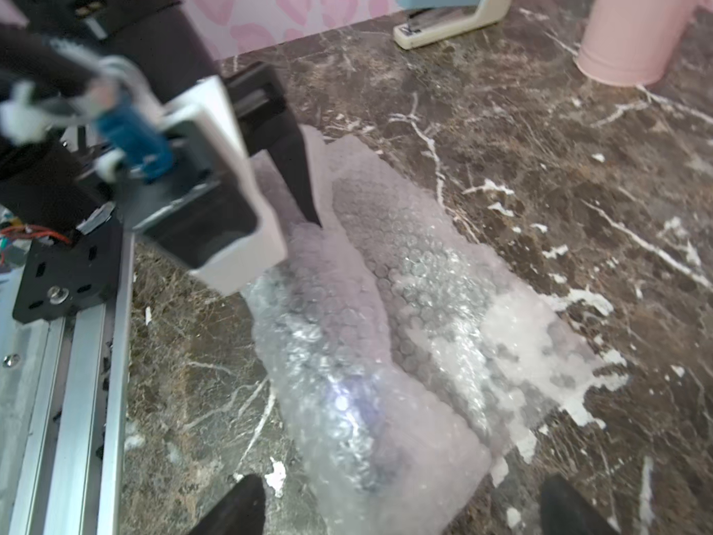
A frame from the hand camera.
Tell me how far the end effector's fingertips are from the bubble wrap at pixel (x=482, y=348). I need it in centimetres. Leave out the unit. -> 14.6
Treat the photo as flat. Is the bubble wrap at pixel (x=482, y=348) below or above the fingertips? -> above
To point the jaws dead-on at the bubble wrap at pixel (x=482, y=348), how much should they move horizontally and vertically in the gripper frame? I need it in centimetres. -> right: 5.4; down: 4.3
